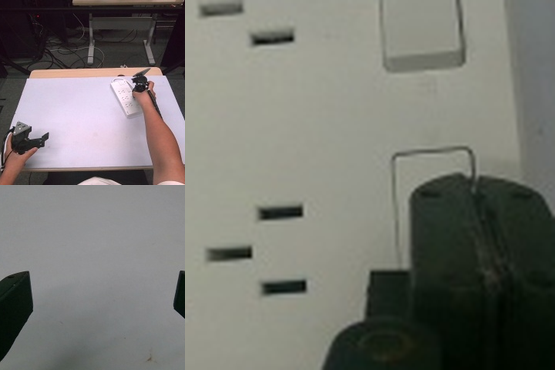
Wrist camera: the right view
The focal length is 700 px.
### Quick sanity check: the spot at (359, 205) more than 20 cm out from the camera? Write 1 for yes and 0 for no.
0

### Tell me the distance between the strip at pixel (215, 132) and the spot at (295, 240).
About 2.4 cm.

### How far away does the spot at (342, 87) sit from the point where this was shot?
Estimated at 12.1 cm.

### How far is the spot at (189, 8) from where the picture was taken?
12.7 cm or so.

